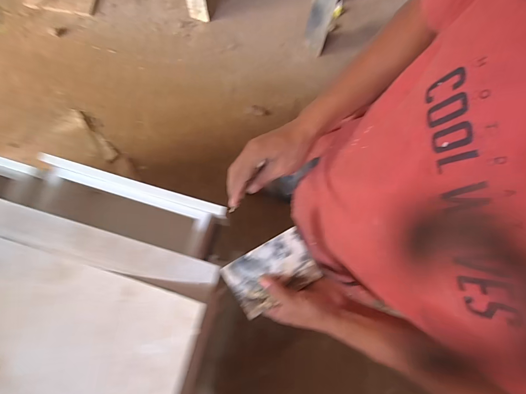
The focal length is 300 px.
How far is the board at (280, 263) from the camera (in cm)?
43.1
